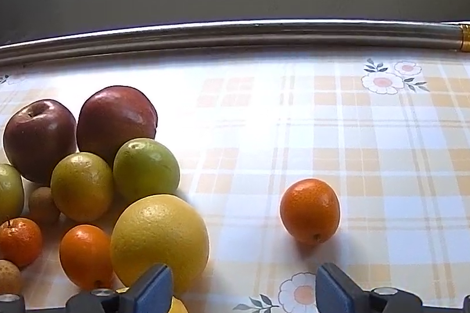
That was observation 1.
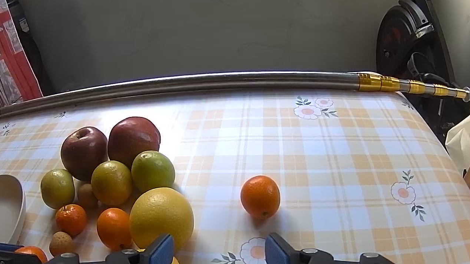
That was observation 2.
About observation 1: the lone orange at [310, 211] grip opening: 3.6 centimetres
